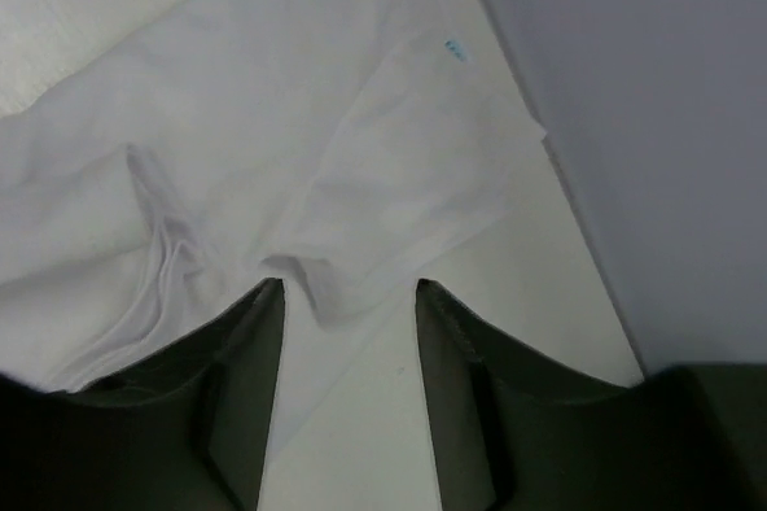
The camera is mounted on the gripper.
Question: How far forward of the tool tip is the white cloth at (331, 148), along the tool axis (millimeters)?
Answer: 130 mm.

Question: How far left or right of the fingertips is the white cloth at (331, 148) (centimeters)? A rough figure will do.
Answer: Left: 1 cm.

